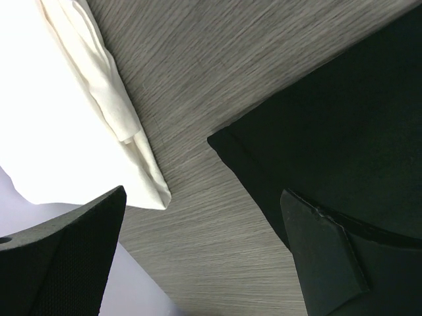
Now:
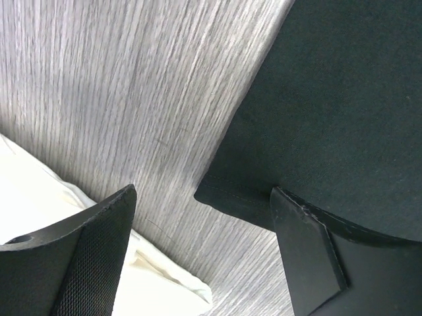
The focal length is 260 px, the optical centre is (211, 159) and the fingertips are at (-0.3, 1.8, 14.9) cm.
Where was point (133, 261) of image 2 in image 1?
[126, 142]
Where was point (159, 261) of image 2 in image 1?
[146, 154]
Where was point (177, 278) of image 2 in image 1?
[152, 175]
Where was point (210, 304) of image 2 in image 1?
[165, 209]
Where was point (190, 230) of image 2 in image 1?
[181, 146]
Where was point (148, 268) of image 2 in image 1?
[134, 155]
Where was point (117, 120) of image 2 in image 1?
[174, 22]
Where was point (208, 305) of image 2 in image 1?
[163, 207]
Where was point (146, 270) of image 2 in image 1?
[132, 156]
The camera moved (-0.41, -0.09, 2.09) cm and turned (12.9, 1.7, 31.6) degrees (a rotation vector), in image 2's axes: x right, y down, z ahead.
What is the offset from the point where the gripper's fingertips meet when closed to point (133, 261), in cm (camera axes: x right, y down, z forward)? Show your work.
In image 1: (126, 142)
Lens distortion: small, but the shift is too small to rely on once the turn is undone
Estimated depth ≈ 17.4 cm
Right of the camera = (x − centre x) × depth ÷ focal length = (133 − 211) × 17.4 ÷ 260 = -5.2 cm
Down from the camera = (y − centre y) × depth ÷ focal length = (261 − 159) × 17.4 ÷ 260 = 6.8 cm
Offset = (right, down, depth) − fingertips = (-5.2, 6.8, 17.4) − (-0.3, 1.8, 14.9) = (-4.9, 5.0, 2.5) cm
If I closed now, would that point be between the fingertips? no
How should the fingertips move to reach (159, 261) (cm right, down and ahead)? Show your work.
In image 1: (146, 154)
Lens distortion: small
With the camera's turn undone = (146, 154) rotated by (-12.9, -1.7, -31.6) degrees = (159, 250)
Parallax in y = 250 − 261 = -11 px
Pixels from centre = 250 − 159 = 91 px
Depth = (focal length × move down − pixels from centre × move ahead) ÷ parallax = (260 × (-0.09) − 91 × 2.09) ÷ (-11) = (-23.4 − 190.19) ÷ (-11) = -213.59 ÷ (-11) = 19.4 cm
Right of the camera = (x − centre x) × depth ÷ focal length = (159 − 211) × 19.4 ÷ 260 = -3.9 cm
Down from the camera = (y − centre y) × depth ÷ focal length = (261 − 159) × 19.4 ÷ 260 = 7.6 cm
Offset = (right, down, depth) − fingertips = (-3.9, 7.6, 19.4) − (-0.3, 1.8, 14.9) = (-3.6, 5.8, 4.5) cm
If I closed now, would that point be between the fingertips? no
